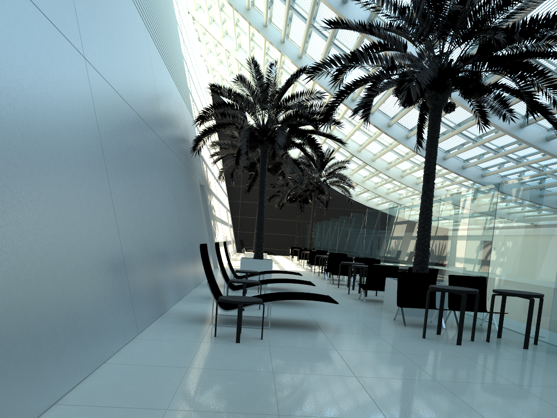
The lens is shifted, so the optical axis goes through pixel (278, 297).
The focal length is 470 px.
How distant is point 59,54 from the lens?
15.2ft

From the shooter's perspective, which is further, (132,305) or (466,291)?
(466,291)

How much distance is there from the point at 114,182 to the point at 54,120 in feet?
5.37

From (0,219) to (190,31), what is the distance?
25198mm

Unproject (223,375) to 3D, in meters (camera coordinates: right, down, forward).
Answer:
(-0.51, 0.73, 4.40)

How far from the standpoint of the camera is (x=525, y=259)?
800 cm

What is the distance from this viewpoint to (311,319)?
7948 mm

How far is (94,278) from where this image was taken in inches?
183

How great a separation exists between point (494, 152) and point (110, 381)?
18197 mm

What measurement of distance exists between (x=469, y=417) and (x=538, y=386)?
1.55m

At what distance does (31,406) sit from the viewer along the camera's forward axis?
3098mm

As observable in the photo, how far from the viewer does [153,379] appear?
4.15 meters

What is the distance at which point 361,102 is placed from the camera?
11009 mm

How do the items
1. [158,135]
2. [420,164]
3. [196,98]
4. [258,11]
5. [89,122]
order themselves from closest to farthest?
[89,122]
[158,135]
[258,11]
[196,98]
[420,164]

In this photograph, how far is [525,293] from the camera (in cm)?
685

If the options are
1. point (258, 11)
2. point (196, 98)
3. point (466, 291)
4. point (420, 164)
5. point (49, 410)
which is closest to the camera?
point (49, 410)

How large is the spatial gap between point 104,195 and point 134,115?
9.52ft

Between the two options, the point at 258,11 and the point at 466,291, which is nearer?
the point at 466,291

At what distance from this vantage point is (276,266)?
23.2 meters

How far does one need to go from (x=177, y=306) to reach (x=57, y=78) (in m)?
4.46

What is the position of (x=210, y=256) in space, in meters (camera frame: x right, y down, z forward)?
(-2.37, -1.43, 16.63)

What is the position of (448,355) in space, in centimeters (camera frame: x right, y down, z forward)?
(213, 73, 595)

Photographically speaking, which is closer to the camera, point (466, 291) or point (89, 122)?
point (89, 122)
